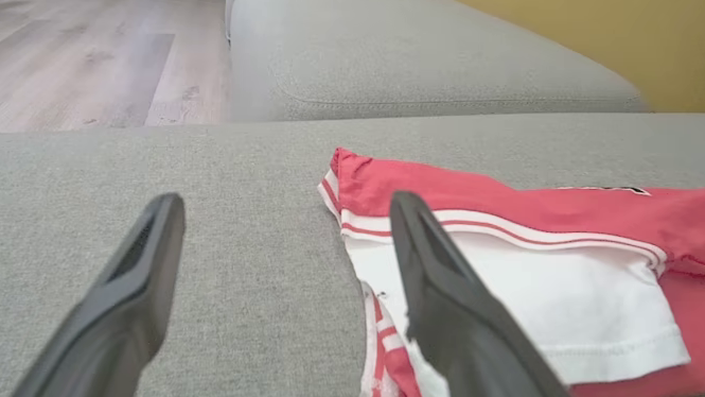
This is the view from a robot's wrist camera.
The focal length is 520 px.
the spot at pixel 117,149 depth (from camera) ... 14.9 inches.
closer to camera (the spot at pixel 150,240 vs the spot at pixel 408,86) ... The spot at pixel 150,240.
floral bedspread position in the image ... Can't see any floral bedspread.
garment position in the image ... 613,262
